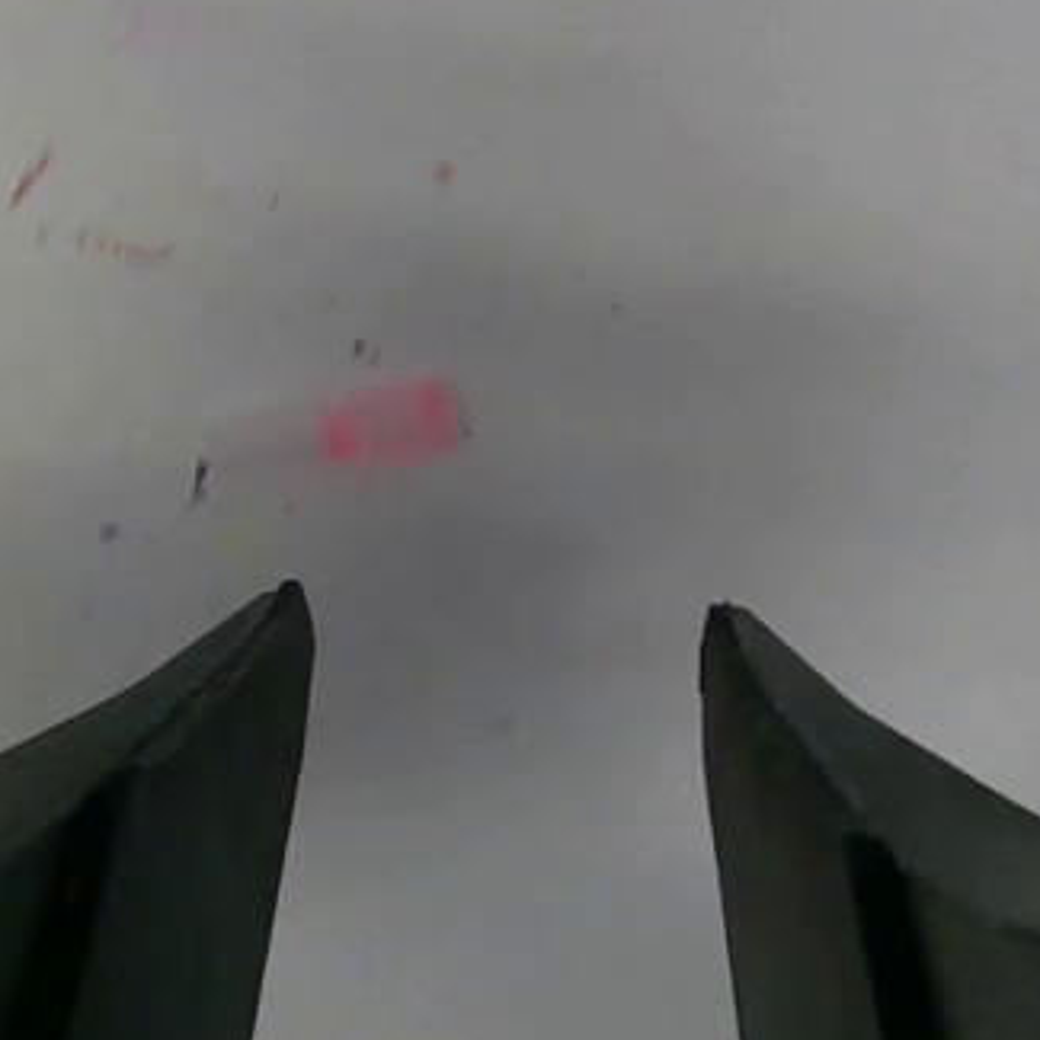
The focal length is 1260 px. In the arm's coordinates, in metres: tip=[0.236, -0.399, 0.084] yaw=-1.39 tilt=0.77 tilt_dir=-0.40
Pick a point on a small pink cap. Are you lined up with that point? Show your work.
Small pink cap: pixel (388, 424)
Where the gripper would land if lowered vertically: (326, 482)
Gap right in the image ≈ 0.012 m
Gap up in the image ≈ 0.009 m
Image right, in the arm's axes = (cos(yaw), sin(yaw)) = (cos(-1.39), sin(-1.39)) = (0.180, -0.984)
Image up, in the arm's axes = (-sin(yaw), cos(yaw)) = (0.984, 0.180)
Move = gap right × image right + gap up × image up = 0.012 × (0.180, -0.984) + 0.009 × (0.984, 0.180) = (0.011, -0.010) m
New position = tip + move = (0.236, -0.399) + (0.011, -0.010) = (0.247, -0.409) m
Length of the move = √(0.011² + (-0.010)²) = 0.015 m
Lined up (within 0.02 m)? 0.015 < 0.02, so yes
